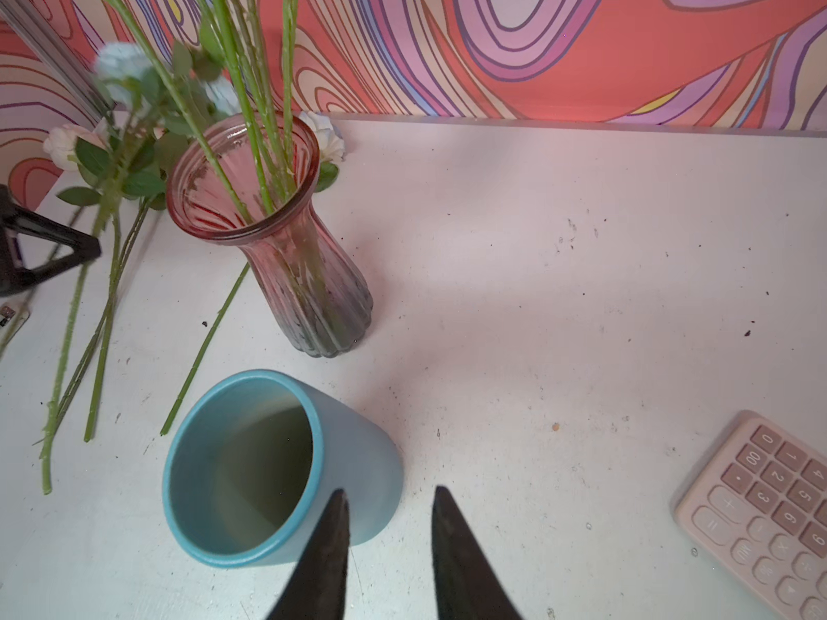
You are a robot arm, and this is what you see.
State whether the fingertips appear to the right or left of the blue cup seen at column 260, row 416 in the image.
(A) right
(B) left
Answer: A
Relative to the calculator seen at column 787, row 520, is the gripper on the left side?
(A) No
(B) Yes
Answer: B
Quick question: up or down in the image to get the gripper closer to the calculator seen at column 787, row 520?
(A) down
(B) up
Answer: A
After a forward step of 200 millimeters, would the gripper's fingertips sit short of the calculator seen at column 787, row 520?
(A) Yes
(B) No
Answer: B
